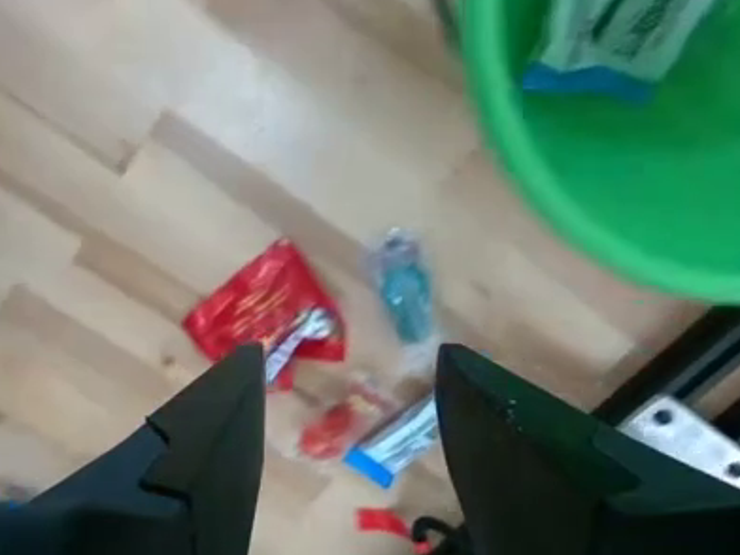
Compare the depth of point (701, 437) and the green bowl near (689, 184); which is closer to the camera? Answer: the green bowl near (689, 184)
Tell me if the blue-and-white bar near (635, 6) is nearer to the camera than 200 millimetres. Yes or no? Answer: no
Which is the closer of the two, point (569, 68) or point (418, 389)? Answer: point (569, 68)
Tell me how far into the scene point (248, 308) sits, measured from the camera. (in millimetres) Answer: 319 millimetres
